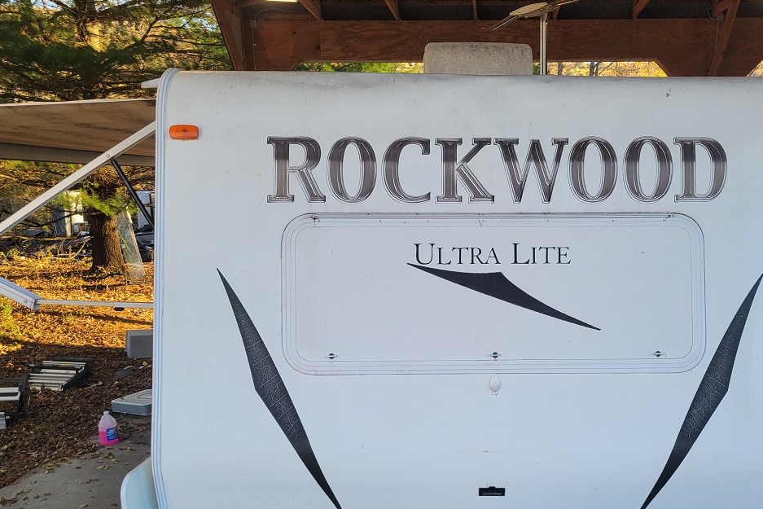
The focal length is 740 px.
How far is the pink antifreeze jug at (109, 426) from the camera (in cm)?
672.4
